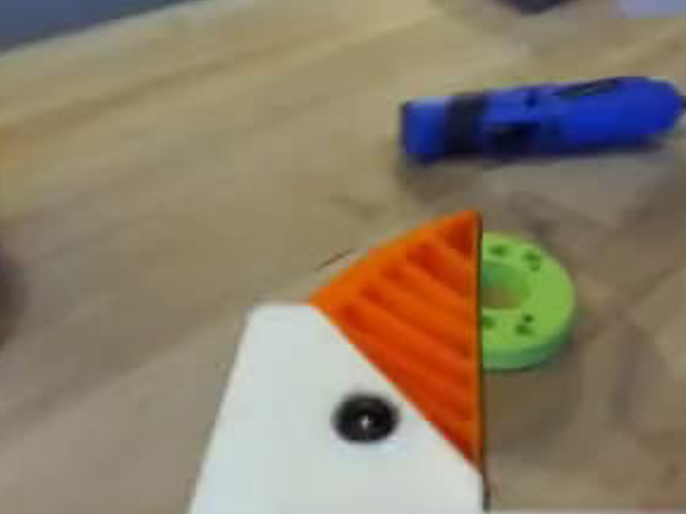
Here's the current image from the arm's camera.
The spot at pixel x=374, y=44 is at a depth of 0.692 m.
The spot at pixel x=204, y=266 is at a depth of 0.488 m.
The spot at pixel x=125, y=123 is at a depth of 0.590 m.
The spot at pixel x=328, y=132 is at a depth of 0.590 m.
The spot at pixel x=58, y=75 is at a depth of 0.632 m.
